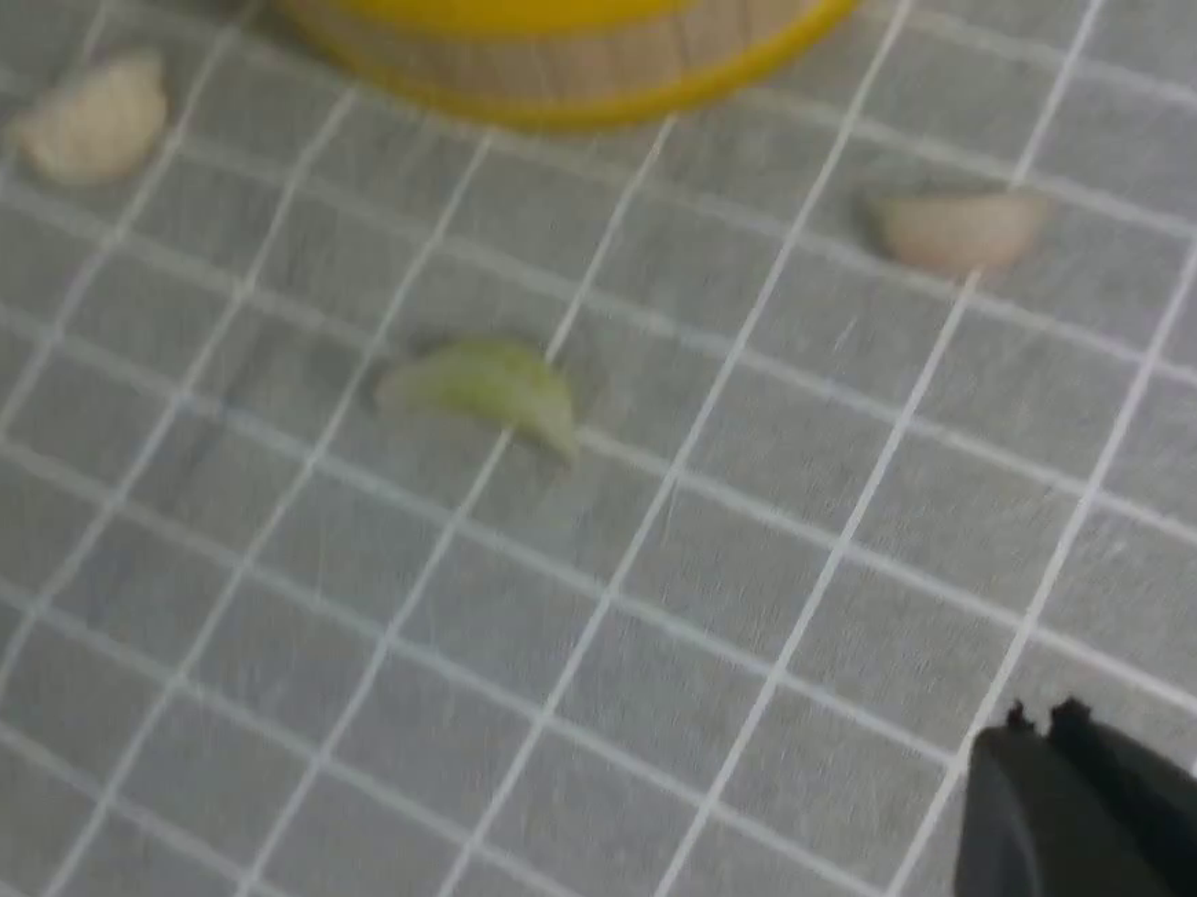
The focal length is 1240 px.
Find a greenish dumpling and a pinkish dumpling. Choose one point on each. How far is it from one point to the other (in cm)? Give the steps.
Greenish dumpling: pixel (484, 394), depth ≈ 33.8 cm
Pinkish dumpling: pixel (955, 223), depth ≈ 33.3 cm
Difference in the image plane ≈ 13.3 cm
Depth difference = 33.8 - 33.3 = 0.5 cm
Distance = √(difference in the image plane² + depth difference²) = √(13.3² + 0.5²) = 13.3 cm
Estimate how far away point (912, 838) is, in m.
0.309
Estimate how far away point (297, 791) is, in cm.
34.0
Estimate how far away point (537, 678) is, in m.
0.334
